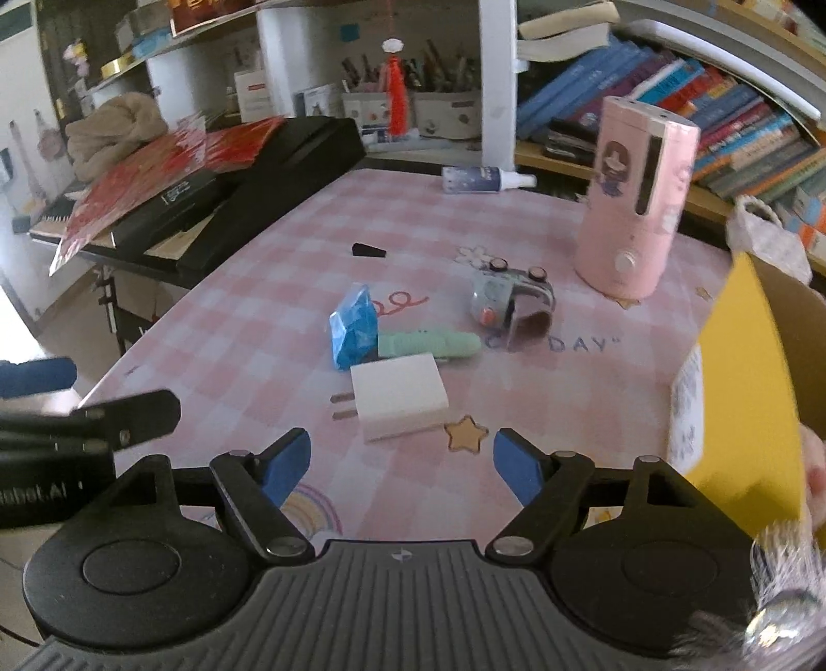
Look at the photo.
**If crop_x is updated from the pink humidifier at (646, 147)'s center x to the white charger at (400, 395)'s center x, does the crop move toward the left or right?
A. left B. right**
A

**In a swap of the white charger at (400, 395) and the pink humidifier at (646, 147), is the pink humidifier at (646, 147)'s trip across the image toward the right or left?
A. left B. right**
A

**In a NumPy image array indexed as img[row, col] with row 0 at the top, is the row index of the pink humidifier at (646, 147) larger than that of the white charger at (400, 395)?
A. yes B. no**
B

